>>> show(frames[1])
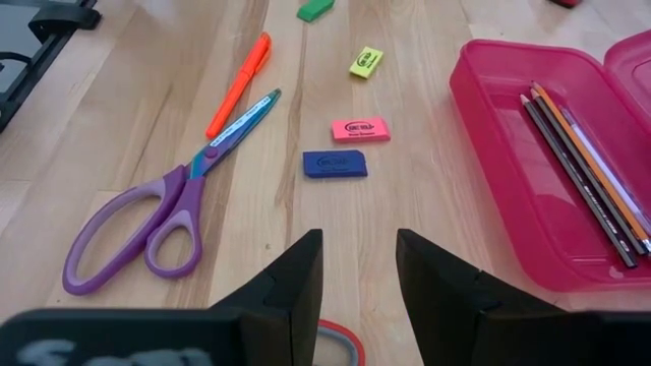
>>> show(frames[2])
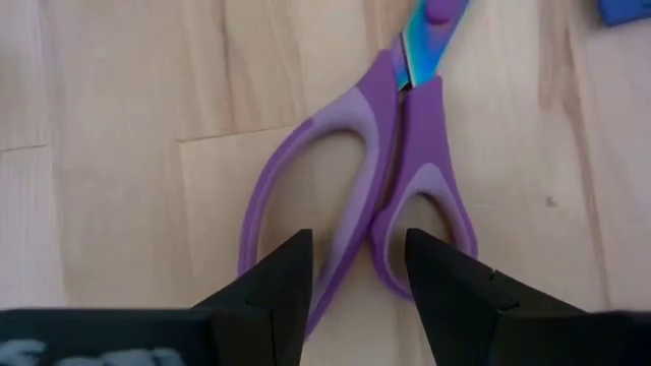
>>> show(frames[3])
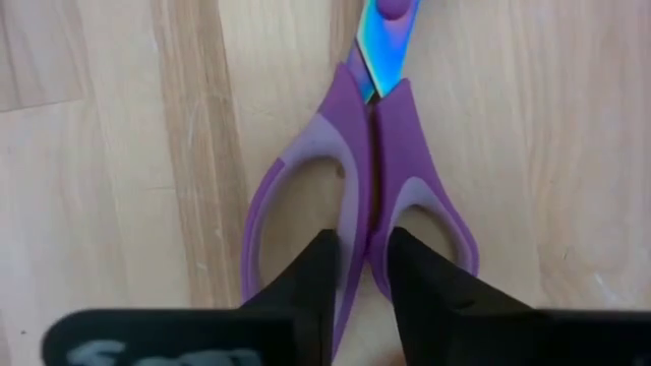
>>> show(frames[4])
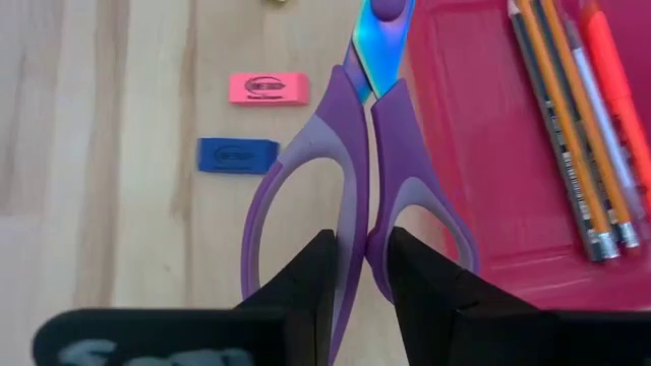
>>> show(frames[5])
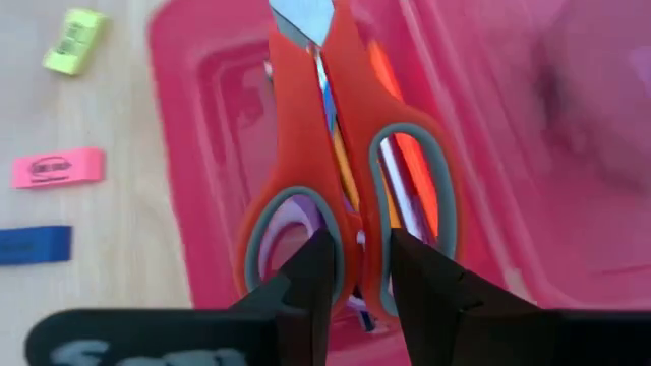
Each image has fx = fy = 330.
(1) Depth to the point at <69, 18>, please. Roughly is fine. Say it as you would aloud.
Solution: nine inches
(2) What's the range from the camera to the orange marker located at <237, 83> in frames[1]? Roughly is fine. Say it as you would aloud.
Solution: twelve inches
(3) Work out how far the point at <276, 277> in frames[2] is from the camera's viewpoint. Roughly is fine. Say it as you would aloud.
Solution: three inches
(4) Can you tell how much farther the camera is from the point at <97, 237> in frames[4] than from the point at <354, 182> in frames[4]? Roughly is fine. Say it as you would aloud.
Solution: four inches
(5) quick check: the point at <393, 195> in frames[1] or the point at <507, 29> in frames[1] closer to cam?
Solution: the point at <393, 195> in frames[1]
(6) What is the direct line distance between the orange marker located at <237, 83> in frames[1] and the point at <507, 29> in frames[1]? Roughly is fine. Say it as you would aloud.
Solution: thirteen inches
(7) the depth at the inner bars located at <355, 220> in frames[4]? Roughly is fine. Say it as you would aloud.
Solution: four inches
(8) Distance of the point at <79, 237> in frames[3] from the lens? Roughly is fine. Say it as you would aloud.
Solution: four inches
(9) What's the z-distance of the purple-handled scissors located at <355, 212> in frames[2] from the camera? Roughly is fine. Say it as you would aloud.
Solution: four inches
